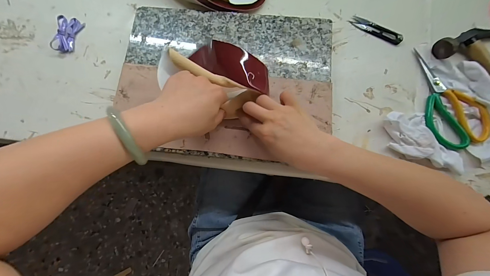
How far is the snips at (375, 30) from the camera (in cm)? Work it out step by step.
Endpoints: (348, 20), (400, 43)
True size ~ 10.9 cm
Apparent size = sqrt((400 - 348)**2 + (43 - 20)**2) = 57 px
Focal length ~ 210 px
Depth = focal length * true size / apparent size = 210 * 10.9 / 57 = 40.2 cm
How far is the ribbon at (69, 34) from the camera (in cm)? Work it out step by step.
Endpoints: (75, 17), (61, 52)
True size ~ 7.5 cm
Apparent size = sqrt((75 - 61)**2 + (52 - 17)**2) = 38 px
Depth = focal length * true size / apparent size = 210 * 7.5 / 38 = 41.4 cm
